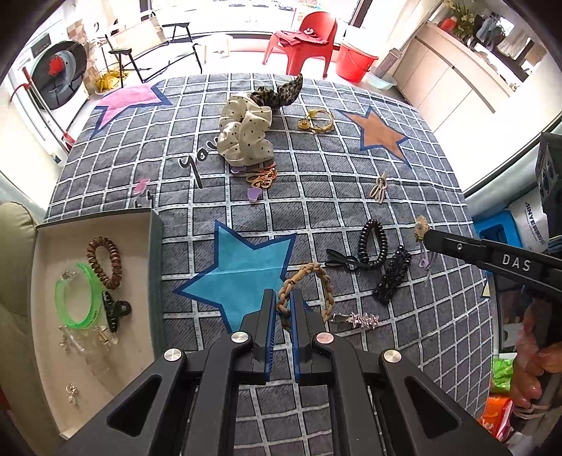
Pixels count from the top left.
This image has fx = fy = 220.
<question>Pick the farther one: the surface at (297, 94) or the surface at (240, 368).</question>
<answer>the surface at (297, 94)</answer>
